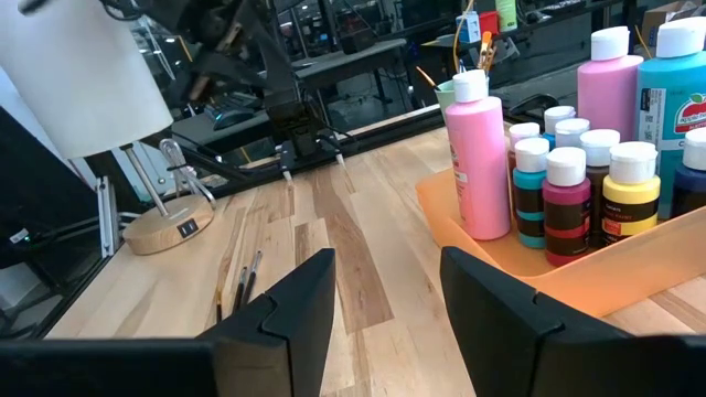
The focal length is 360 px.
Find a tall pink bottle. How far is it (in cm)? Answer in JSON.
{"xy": [474, 115], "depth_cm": 30.6}
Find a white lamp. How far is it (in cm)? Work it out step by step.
Location: (72, 62)
Endpoints: (56, 145), (154, 81)
Apparent size = sqrt((154 - 56)^2 + (145 - 81)^2) = 117 px
True size: about 15.6 cm
Depth = focal length * true size / apparent size = 360 * 15.6 / 117 = 48.0 cm
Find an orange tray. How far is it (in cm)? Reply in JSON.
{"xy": [655, 259], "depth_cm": 23.7}
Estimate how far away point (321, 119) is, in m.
0.687
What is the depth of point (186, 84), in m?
0.382
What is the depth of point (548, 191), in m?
0.279
